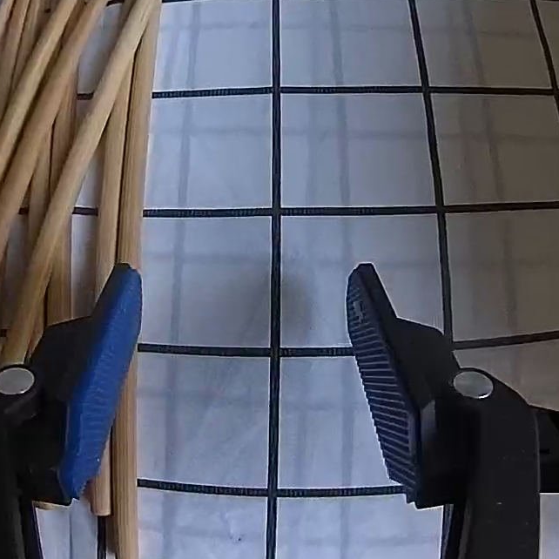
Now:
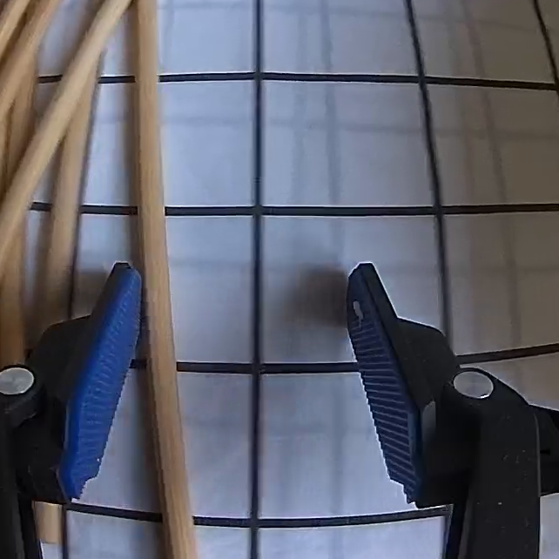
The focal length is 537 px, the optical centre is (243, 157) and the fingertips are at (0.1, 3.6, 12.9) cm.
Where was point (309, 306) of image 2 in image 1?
[321, 295]
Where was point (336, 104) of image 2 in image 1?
[347, 113]
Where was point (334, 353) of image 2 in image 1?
[344, 338]
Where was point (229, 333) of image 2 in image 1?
[246, 321]
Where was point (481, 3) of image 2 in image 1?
[483, 13]
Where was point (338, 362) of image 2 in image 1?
[347, 347]
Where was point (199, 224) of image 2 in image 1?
[216, 224]
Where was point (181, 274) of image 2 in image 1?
[199, 269]
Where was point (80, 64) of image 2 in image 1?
[109, 81]
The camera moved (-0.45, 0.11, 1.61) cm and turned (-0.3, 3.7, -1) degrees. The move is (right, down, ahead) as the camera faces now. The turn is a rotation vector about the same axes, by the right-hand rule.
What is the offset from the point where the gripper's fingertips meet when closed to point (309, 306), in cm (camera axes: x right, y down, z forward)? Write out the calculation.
Match in image 1: (321, 295)
Lens distortion: small
With the camera's turn undone = (321, 295) rotated by (0.3, -3.7, 1) degrees = (283, 292)
Parallax in x = 283 - 309 = -26 px
Pixels from centre = 283 - 243 = 40 px
Depth = (focal length * move right - pixels from centre * move ahead) / parallax = (537 * (-0.45) - 40 * 1.61) / (-26) = (-241.65 - 64.4) / (-26) = -306.05 / (-26) = 11.8 cm
Right of the camera = (x - centre x) * depth / focal length = (309 - 243) * 11.8 / 537 = 1.5 cm
Down from the camera = (y - centre y) * depth / focal length = (306 - 157) * 11.8 / 537 = 3.3 cm
From the fingertips = (right, down, depth) - fingertips = (1.5, 3.3, 11.8) - (0.1, 3.6, 12.9) = (1.4, -0.3, -1.1) cm
Between the fingers? yes
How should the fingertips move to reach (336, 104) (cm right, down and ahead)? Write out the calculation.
Match in image 1: (347, 113)
Lens distortion: small
With the camera's turn undone = (347, 113) rotated by (0.3, -3.7, 1) degrees = (312, 112)
Parallax in x = 312 - 336 = -24 px
Pixels from centre = 312 - 243 = 69 px
Depth = (focal length * move right - pixels from centre * move ahead) / parallax = (537 * (-0.45) - 69 * 1.61) / (-24) = (-241.65 - 111.09) / (-24) = -352.74 / (-24) = 14.7 cm
Right of the camera = (x - centre x) * depth / focal length = (336 - 243) * 14.7 / 537 = 2.5 cm
Down from the camera = (y - centre y) * depth / focal length = (104 - 157) * 14.7 / 537 = -1.5 cm
From the fingertips = (right, down, depth) - fingertips = (2.5, -1.5, 14.7) - (0.1, 3.6, 12.9) = (2.4, -5.1, 1.8) cm
Between the fingers? no
